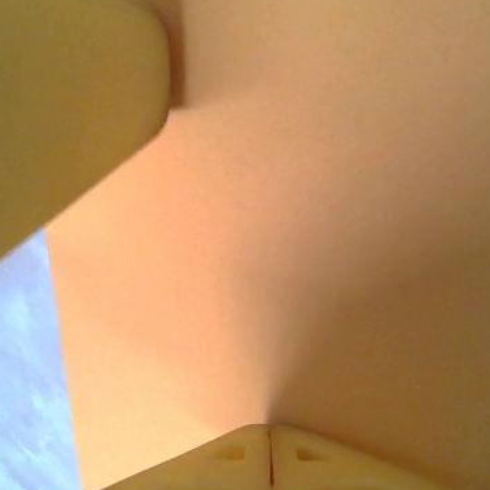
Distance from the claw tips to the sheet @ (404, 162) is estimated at 6 cm.
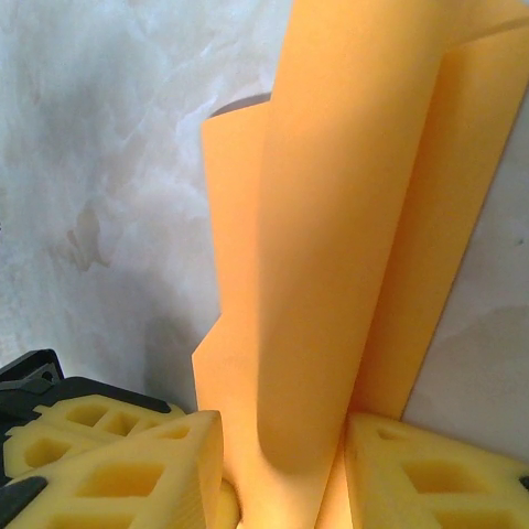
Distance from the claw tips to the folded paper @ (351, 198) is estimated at 5 cm.
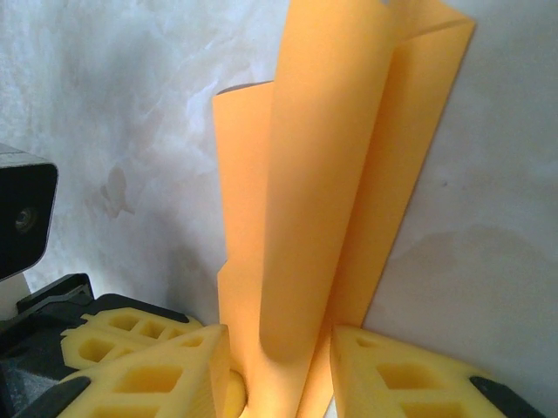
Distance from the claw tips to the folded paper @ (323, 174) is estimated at 5 cm.
